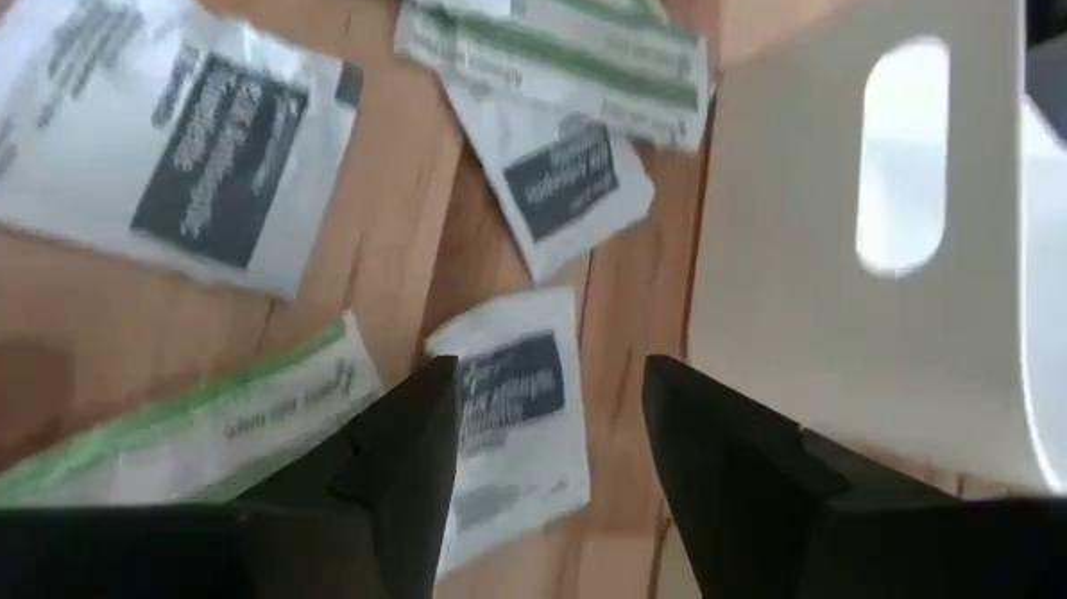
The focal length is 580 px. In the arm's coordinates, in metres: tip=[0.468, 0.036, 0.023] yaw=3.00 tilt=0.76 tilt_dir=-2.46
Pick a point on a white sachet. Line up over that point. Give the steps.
White sachet: at (512, 340)
Going straight down, the gripper lands at: (488, 373)
Error right in the picture: about 0.007 m
Error up in the picture: about 0.007 m
Picture right, in the arm's axes = (cos(yaw), sin(yaw)) = (cos(3.00), sin(3.00)) = (-0.990, 0.141)
Picture up, in the arm's axes = (-sin(yaw), cos(yaw)) = (-0.141, -0.990)
Move = error right * picture right + error up * picture up = 0.007 * (-0.990, 0.141) + 0.007 * (-0.141, -0.990) = (-0.008, -0.006) m
Target = tip + move = (0.468, 0.036) + (-0.008, -0.006) = (0.460, 0.030) m
Length of the move = sqrt((-0.008)^2 + (-0.006)^2) = 0.010 m
Lined up to begin with (within 0.02 m)? 0.010 < 0.02, so yes
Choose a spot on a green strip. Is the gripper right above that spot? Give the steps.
Green strip: at (133, 431)
Going straight down, the gripper lands at: (488, 373)
Error right in the picture: about -0.067 m
Error up in the picture: about -0.010 m
Picture right, in the arm's axes = (cos(yaw), sin(yaw)) = (cos(3.00), sin(3.00)) = (-0.990, 0.141)
Picture up, in the arm's axes = (-sin(yaw), cos(yaw)) = (-0.141, -0.990)
Move = error right * picture right + error up * picture up = -0.067 * (-0.990, 0.141) + (-0.010) * (-0.141, -0.990) = (0.068, 0.000) m
Target = tip + move = (0.468, 0.036) + (0.068, 0.000) = (0.536, 0.036) m
Length of the move = sqrt(0.068^2 + 0.000^2) = 0.068 m
Lined up (within 0.02 m)? 0.068 >= 0.02, so no
